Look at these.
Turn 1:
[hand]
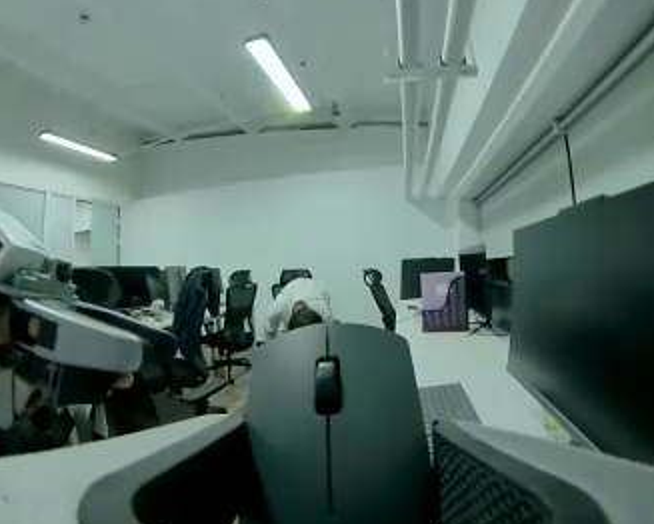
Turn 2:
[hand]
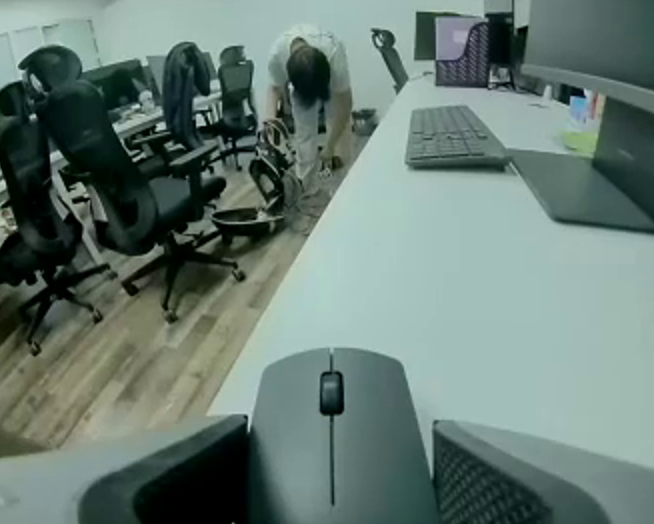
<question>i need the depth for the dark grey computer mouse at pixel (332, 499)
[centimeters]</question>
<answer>6.7 cm.</answer>
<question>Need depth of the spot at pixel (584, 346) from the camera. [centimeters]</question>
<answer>13.6 cm.</answer>
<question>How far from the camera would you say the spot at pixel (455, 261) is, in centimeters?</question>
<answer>21.6 cm.</answer>
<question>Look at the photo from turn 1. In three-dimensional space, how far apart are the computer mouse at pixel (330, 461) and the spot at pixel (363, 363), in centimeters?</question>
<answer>3.7 cm.</answer>
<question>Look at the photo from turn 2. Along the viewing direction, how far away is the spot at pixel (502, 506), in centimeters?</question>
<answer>4.7 cm.</answer>
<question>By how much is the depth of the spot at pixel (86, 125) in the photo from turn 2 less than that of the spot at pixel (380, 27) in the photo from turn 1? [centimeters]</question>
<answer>149.8 cm.</answer>
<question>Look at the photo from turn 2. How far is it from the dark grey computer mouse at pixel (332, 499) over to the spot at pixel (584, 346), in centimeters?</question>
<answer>16.2 cm.</answer>
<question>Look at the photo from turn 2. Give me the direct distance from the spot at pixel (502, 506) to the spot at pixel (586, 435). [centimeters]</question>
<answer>10.1 cm.</answer>
